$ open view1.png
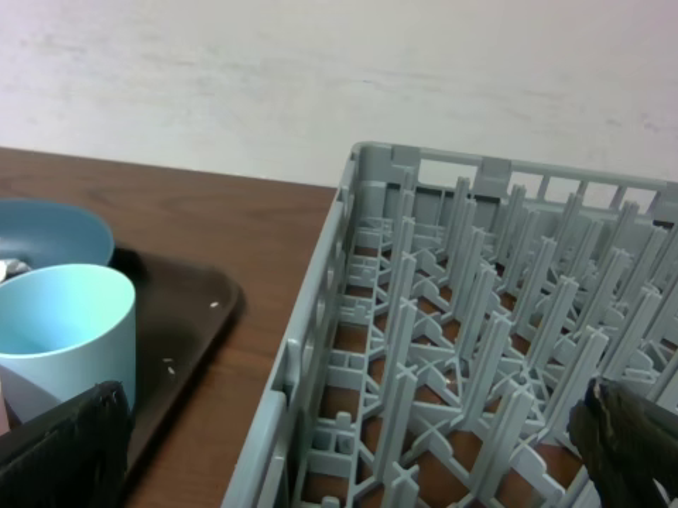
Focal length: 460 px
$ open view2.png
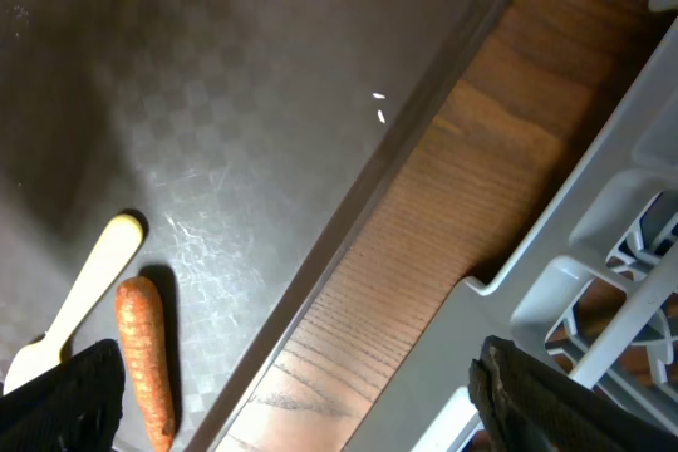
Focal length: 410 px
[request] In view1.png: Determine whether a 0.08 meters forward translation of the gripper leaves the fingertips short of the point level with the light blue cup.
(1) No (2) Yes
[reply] 2
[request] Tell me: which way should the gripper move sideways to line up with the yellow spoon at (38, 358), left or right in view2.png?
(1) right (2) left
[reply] 2
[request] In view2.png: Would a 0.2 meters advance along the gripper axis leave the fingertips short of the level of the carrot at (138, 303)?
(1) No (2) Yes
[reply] 1
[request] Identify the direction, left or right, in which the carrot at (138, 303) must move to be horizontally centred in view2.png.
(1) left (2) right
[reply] 2
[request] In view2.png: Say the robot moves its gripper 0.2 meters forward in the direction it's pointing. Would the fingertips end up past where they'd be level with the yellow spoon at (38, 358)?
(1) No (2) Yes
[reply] 2
